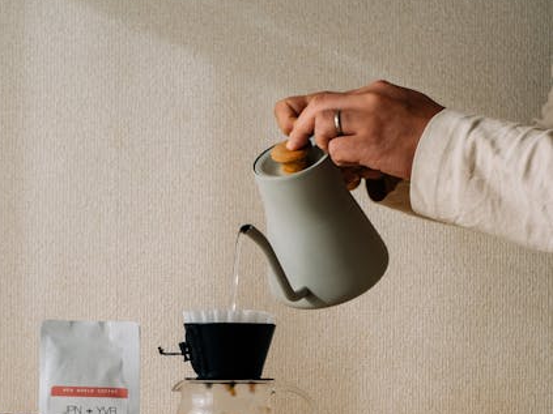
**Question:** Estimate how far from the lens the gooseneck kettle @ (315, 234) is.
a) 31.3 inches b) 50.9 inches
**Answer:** b)

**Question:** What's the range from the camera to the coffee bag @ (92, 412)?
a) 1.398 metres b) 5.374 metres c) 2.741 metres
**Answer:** a)

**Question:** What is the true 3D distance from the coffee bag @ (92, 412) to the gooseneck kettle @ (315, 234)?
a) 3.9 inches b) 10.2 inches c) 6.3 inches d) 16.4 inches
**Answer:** b)

